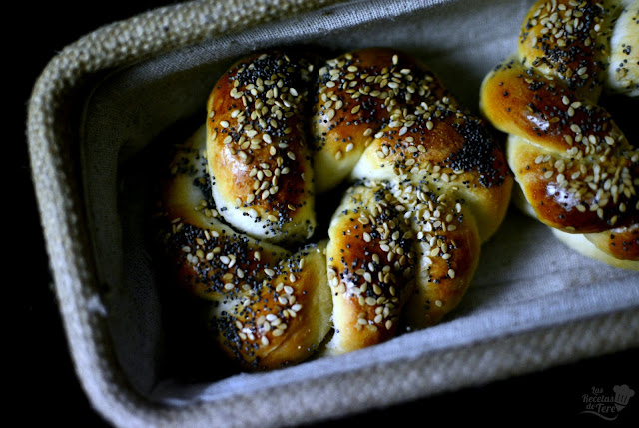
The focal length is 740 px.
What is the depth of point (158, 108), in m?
0.224
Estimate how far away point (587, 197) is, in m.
0.210
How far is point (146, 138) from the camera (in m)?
0.229
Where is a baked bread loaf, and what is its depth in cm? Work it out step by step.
Pixel: (374, 219)
Edges: (174, 270), (491, 135)
Size in pixels = sqrt((491 - 174)^2 + (270 - 135)^2) = 345 px
True size ≈ 10.0 cm
Distance from the camera = focal length * true size / size in pixels = 740 * 10.0 / 345 = 21.4 cm
